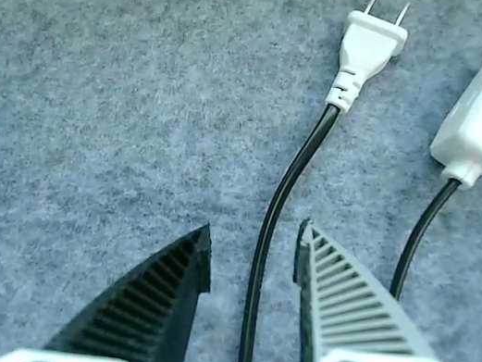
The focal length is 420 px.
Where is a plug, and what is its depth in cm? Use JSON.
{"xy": [373, 40], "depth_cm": 15.7}
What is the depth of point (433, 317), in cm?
14.2
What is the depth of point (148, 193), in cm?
15.7
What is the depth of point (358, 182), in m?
0.154
